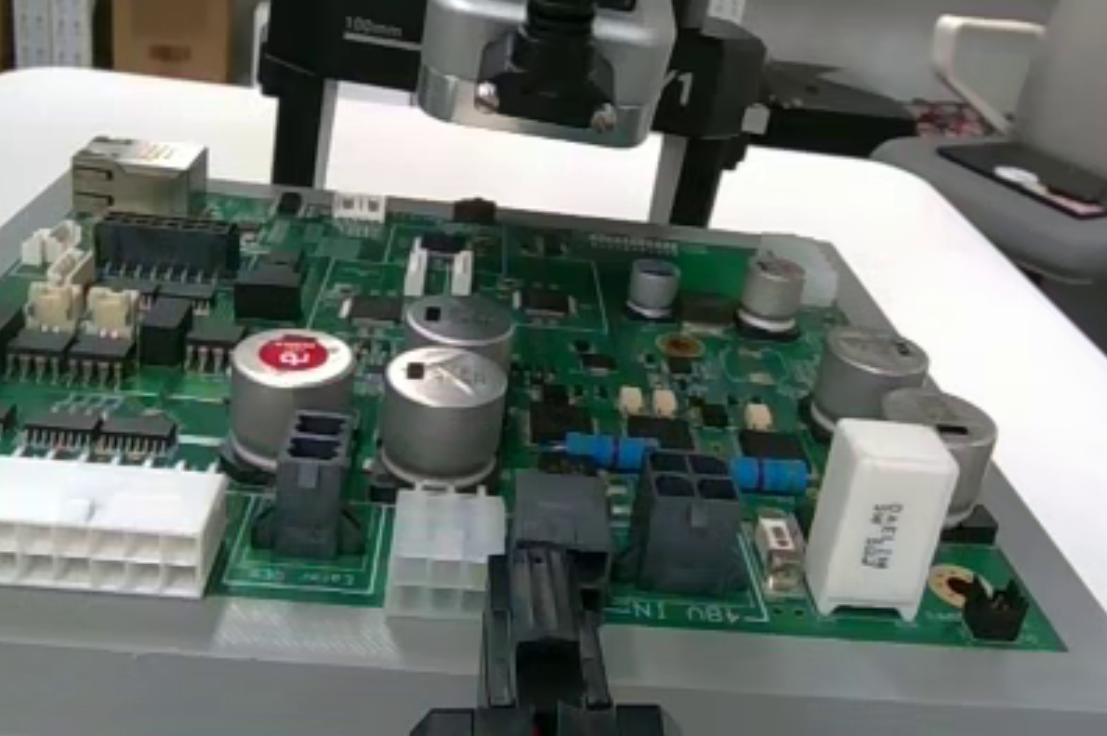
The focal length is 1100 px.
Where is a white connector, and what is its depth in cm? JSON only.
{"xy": [4, 519], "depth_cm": 13.0}
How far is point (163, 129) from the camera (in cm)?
75.2
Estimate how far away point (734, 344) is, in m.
0.222
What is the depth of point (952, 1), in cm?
278.6
